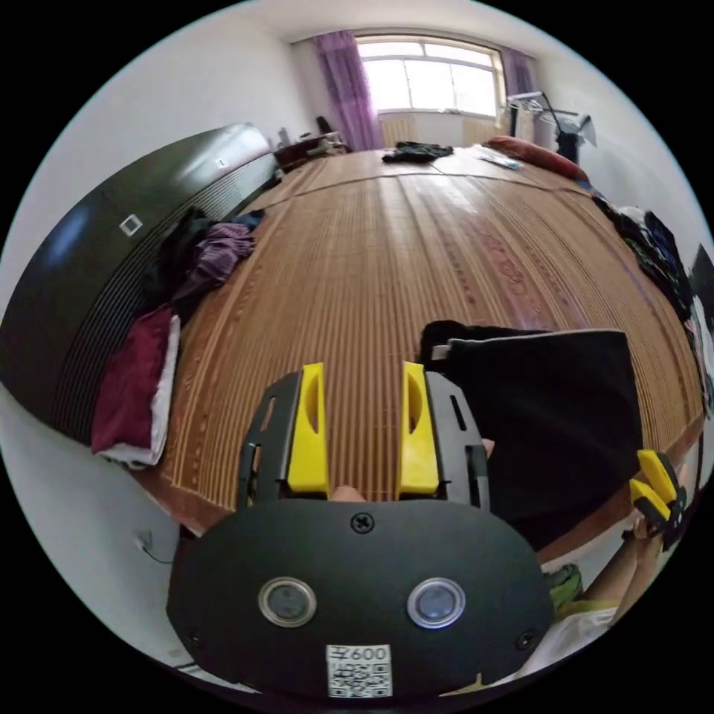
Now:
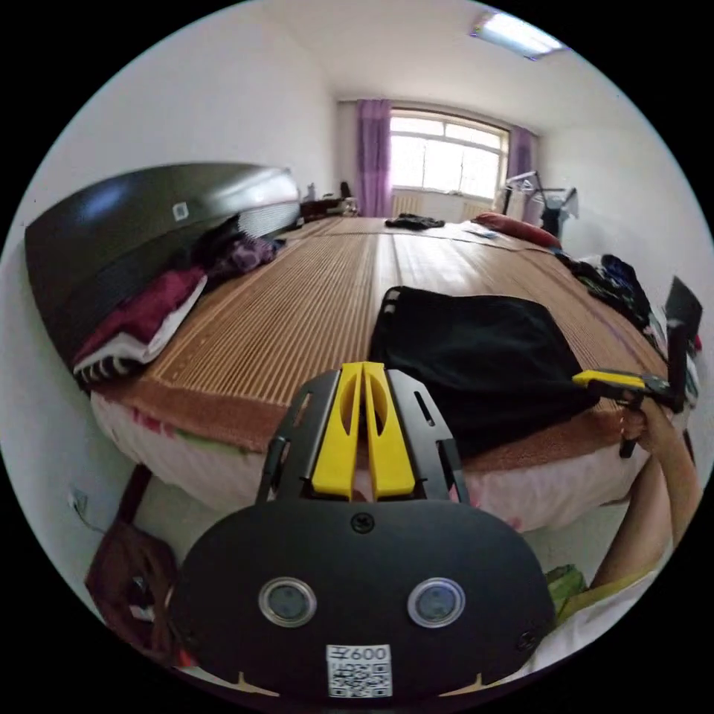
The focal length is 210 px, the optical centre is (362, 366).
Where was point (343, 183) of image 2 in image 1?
[319, 118]
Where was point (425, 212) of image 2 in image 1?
[422, 134]
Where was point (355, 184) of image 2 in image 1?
[333, 116]
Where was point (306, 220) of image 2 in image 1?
[285, 170]
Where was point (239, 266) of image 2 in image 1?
[214, 275]
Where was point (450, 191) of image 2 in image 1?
[445, 110]
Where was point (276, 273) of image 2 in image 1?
[261, 276]
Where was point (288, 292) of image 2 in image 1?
[283, 318]
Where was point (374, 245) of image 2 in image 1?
[379, 198]
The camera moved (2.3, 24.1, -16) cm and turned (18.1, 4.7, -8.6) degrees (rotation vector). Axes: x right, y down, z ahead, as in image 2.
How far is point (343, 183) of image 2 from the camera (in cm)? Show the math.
In image 1: (319, 118)
Lens distortion: too large to triangulate
Depth ≈ 388.5 cm
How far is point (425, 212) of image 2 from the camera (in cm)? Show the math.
In image 1: (422, 134)
Lens distortion: too large to triangulate
Depth ≈ 425.1 cm
